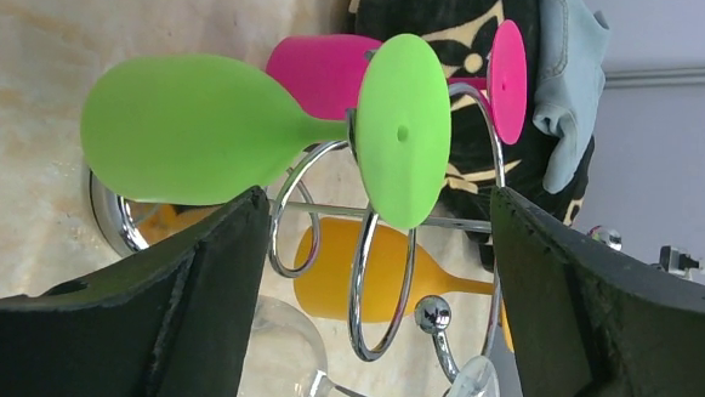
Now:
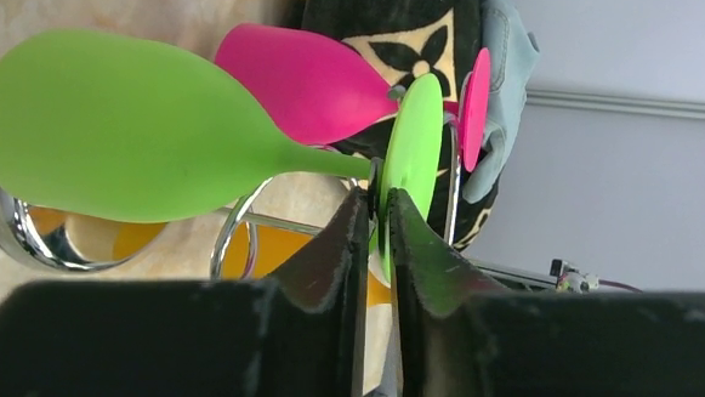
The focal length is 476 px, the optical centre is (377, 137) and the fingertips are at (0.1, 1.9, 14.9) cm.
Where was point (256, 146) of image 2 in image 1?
[279, 125]
